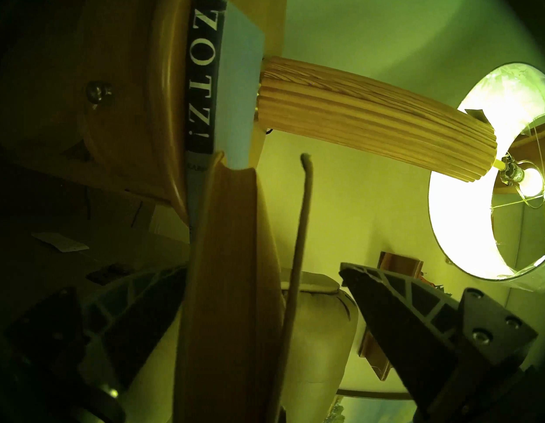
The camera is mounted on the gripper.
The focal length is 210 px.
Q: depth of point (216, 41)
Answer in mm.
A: 120
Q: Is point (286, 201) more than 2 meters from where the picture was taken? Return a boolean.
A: false
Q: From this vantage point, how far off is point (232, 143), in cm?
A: 20.5
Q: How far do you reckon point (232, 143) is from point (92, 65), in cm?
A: 14.1
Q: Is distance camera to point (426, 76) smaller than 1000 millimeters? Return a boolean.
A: true
